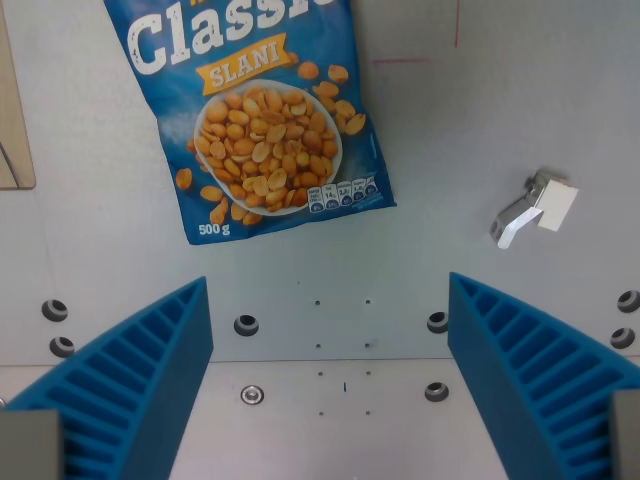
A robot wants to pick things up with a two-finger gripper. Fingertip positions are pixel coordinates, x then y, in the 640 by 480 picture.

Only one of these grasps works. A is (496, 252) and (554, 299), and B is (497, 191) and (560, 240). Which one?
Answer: B

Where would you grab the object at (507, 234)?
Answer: [[503, 192], [561, 232]]

